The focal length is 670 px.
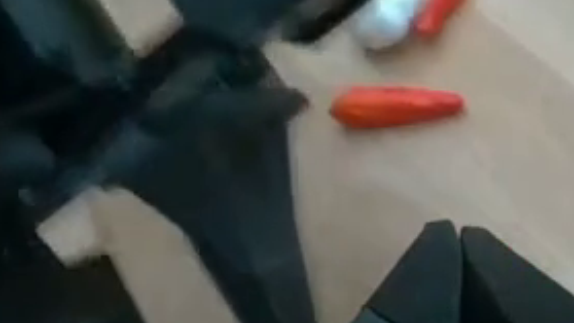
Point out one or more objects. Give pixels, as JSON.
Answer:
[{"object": "white bulb", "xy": [389, 7]}]

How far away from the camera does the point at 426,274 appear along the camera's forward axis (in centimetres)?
8.3

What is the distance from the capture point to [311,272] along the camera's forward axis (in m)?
0.25

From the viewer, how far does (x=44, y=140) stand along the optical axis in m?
0.17

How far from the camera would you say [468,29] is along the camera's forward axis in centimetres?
27.9

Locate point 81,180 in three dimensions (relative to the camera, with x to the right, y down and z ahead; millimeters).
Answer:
(-50, 4, 178)

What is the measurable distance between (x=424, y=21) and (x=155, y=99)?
158mm

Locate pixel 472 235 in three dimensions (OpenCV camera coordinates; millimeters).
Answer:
(28, 11, 98)

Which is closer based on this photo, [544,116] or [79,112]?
[79,112]

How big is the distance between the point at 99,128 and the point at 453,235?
97 mm

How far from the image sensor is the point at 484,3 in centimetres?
28.3

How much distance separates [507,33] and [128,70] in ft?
0.55

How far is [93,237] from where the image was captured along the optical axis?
12.44 inches

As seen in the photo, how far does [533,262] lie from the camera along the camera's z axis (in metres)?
0.21

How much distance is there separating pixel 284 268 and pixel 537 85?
138 mm

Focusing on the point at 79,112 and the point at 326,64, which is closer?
the point at 79,112

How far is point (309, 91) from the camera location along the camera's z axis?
303 mm

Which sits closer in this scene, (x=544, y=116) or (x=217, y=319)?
(x=544, y=116)
